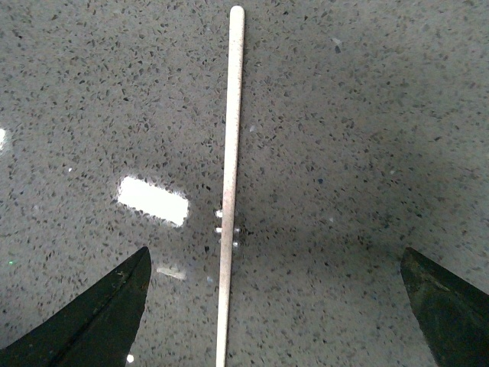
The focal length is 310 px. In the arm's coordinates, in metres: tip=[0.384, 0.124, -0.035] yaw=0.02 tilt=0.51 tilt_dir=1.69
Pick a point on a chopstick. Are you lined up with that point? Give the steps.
Chopstick: pixel (230, 169)
Where the gripper would land: (264, 227)
Offset right in the image ≈ -0.019 m
Offset up in the image ≈ 0.030 m
Image right, in the arm's axes = (cos(yaw), sin(yaw)) = (cos(0.02), sin(0.02)) = (1.000, 0.020)
Image up, in the arm's axes = (-sin(yaw), cos(yaw)) = (-0.020, 1.000)
Move = offset right · image right + offset up · image up = -0.019 · (1.000, 0.020) + 0.030 · (-0.020, 1.000) = (-0.020, 0.030) m
Goal = tip + move = (0.384, 0.124) + (-0.020, 0.030) = (0.364, 0.154) m
Length of the move = √((-0.020)² + 0.030²) = 0.036 m
Lined up (within 0.02 m)? 0.036 ≥ 0.02, so no
